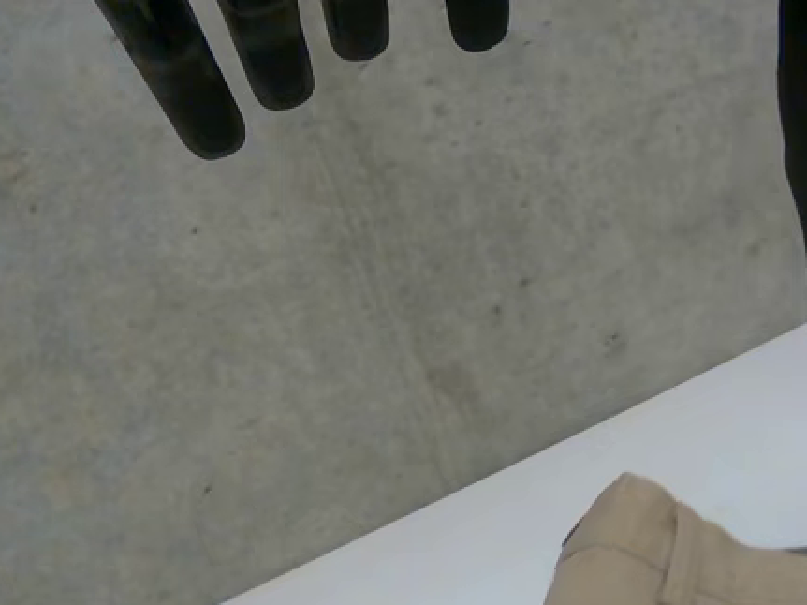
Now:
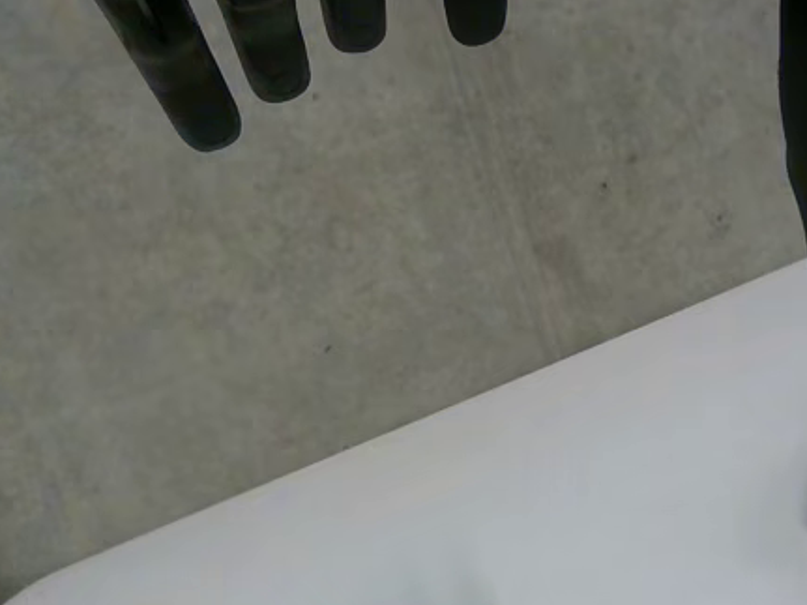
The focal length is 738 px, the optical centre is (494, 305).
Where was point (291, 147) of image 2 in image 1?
[168, 281]
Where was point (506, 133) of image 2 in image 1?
[394, 262]
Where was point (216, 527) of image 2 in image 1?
out of view
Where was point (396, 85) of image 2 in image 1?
[279, 217]
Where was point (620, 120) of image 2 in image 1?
[509, 246]
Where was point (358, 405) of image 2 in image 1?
[241, 550]
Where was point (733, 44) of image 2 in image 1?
[616, 170]
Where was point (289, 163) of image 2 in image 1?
[165, 298]
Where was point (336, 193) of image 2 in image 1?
[216, 327]
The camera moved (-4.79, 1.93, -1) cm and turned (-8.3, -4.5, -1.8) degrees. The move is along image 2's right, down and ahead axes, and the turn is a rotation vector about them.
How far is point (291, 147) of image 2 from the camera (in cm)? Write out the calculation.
Same point in image 1: (168, 281)
Lens distortion: small
Corrected for the turn = (168, 281) rotated by (8.3, 4.5, 1.8) degrees = (233, 166)
Parallax in x = 233 - 291 = -58 px
Pixels from centre = 233 - 494 = -261 px
Depth = (focal length × move right - pixels from centre × move ahead) / parallax = (738 × (-4.79) - (-261) × (-1)) / (-58) = (-3535.02 - 261) / (-58) = -3796.02 / (-58) = 65.4 cm
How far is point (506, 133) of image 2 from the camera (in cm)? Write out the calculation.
Same point in image 1: (394, 262)
Lens distortion: small
Corrected for the turn = (394, 262) rotated by (8.3, 4.5, 1.8) degrees = (454, 151)
Parallax in x = 454 - 506 = -52 px
Pixels from centre = 454 - 494 = -40 px
Depth = (focal length × move right - pixels from centre × move ahead) / parallax = (738 × (-4.79) - (-40) × (-1)) / (-52) = (-3535.02 - 40) / (-52) = -3575.02 / (-52) = 68.8 cm
